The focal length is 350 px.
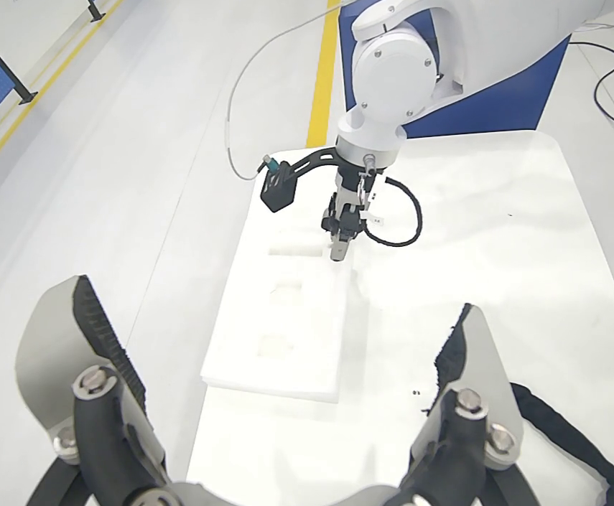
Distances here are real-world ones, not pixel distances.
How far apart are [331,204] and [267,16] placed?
2.88 m

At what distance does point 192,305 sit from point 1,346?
0.94 m

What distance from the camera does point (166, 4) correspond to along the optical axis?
11.343 feet

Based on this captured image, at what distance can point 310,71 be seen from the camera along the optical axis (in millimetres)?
2185

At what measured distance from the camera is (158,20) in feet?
10.65

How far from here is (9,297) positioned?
5.030ft

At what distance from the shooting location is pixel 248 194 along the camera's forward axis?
163.5 cm

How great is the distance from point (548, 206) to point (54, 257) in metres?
1.98

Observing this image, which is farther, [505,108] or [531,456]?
[505,108]

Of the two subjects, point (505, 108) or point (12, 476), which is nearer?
point (505, 108)

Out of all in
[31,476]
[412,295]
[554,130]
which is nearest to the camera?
[412,295]

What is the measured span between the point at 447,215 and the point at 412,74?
351 mm

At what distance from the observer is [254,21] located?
2.75 m

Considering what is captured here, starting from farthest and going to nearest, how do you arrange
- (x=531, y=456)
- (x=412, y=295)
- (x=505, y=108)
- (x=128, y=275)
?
(x=128, y=275)
(x=505, y=108)
(x=412, y=295)
(x=531, y=456)

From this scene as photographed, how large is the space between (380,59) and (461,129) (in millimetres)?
556

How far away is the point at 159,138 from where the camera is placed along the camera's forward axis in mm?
2073

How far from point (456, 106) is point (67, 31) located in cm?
439.4

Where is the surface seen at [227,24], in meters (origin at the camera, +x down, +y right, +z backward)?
(-1.826, -0.638, -2.838)

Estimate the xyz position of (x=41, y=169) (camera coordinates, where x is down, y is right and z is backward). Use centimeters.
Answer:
(-56.0, -175.1, -216.4)

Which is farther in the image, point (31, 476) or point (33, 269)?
point (33, 269)

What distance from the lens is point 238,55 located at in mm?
2476

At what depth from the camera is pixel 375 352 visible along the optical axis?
49.9cm

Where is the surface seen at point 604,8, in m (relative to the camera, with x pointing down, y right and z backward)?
(-0.223, 0.270, -0.320)
